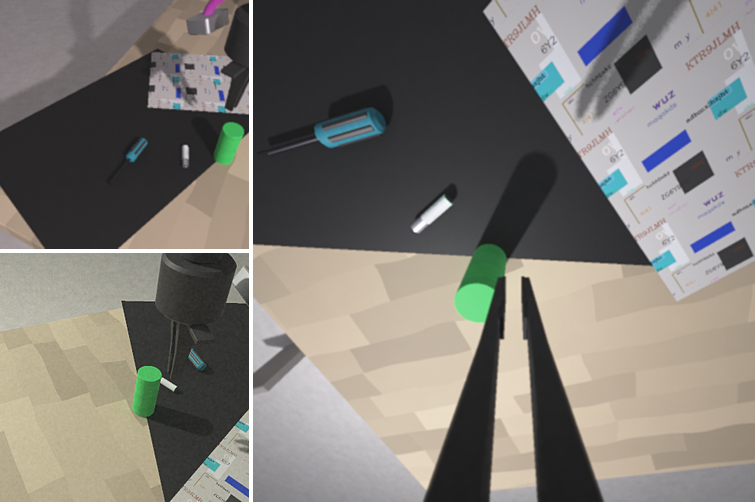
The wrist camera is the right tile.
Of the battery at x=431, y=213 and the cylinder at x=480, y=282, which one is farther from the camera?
battery
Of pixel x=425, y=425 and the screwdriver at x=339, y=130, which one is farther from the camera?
pixel x=425, y=425
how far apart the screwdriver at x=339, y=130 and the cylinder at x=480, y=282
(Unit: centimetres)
15.5
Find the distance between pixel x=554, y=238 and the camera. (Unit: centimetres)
21.0
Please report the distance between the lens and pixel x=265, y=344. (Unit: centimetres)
130.4
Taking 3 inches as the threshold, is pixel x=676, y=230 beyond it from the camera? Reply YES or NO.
YES
